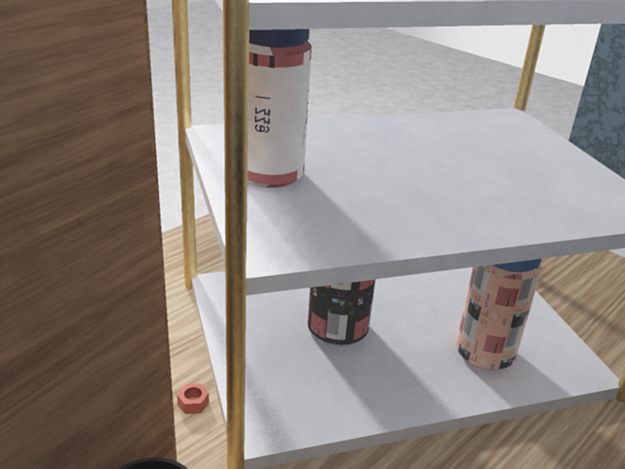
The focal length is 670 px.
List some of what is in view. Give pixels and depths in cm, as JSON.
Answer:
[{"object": "jar", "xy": [497, 313], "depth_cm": 63.7}, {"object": "nut", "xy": [191, 393], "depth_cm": 64.2}]

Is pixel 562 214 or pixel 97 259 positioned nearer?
pixel 97 259

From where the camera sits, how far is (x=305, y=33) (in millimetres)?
528

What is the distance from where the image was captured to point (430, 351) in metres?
0.70

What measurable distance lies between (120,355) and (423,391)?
0.31m

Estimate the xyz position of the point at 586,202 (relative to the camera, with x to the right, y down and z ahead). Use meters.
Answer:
(0.243, -0.028, 0.599)

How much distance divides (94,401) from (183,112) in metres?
0.32

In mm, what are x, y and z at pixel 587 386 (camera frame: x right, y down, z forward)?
(272, 151, 669)

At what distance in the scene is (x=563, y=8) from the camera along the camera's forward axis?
1.415ft

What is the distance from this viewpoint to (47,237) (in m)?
0.37

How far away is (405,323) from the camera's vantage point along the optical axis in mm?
737

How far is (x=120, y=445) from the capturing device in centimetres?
49.7

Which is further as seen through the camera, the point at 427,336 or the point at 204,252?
the point at 204,252

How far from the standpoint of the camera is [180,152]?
70.0cm

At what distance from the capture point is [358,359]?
68.2 centimetres

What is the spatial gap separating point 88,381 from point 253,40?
0.912ft

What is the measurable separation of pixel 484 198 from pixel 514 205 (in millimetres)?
26

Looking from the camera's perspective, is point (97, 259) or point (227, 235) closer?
point (97, 259)
